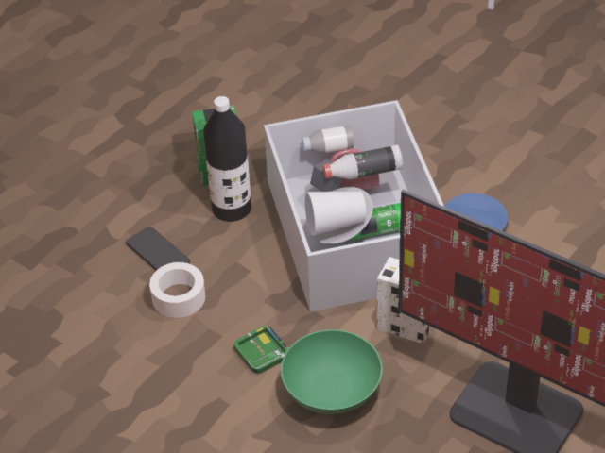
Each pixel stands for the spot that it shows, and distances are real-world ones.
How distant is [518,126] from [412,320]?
69.4 centimetres

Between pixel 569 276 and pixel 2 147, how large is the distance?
1.493 m

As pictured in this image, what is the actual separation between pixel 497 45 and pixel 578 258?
2.366 ft

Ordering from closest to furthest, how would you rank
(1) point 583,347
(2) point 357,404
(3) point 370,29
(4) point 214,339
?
(1) point 583,347 < (2) point 357,404 < (4) point 214,339 < (3) point 370,29

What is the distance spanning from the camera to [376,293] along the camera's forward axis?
3.028m

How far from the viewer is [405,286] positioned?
2.761 meters

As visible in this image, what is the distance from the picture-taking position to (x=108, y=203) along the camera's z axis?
325.9 centimetres

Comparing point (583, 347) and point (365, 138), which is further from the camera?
point (365, 138)

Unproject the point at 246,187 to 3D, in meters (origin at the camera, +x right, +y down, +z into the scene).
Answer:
(-0.121, -0.085, 3.162)

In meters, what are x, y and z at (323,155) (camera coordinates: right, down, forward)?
(0.047, -0.159, 3.266)

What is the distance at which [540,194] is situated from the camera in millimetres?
3235

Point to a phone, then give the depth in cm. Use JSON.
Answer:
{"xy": [155, 248], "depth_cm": 314.7}

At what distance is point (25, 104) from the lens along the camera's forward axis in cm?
350.2

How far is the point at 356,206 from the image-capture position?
3.027m

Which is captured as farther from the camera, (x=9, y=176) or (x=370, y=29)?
(x=370, y=29)

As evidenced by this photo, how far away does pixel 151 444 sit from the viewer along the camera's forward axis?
280.1 cm

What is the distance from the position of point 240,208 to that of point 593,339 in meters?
0.933

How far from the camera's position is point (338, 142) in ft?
10.415
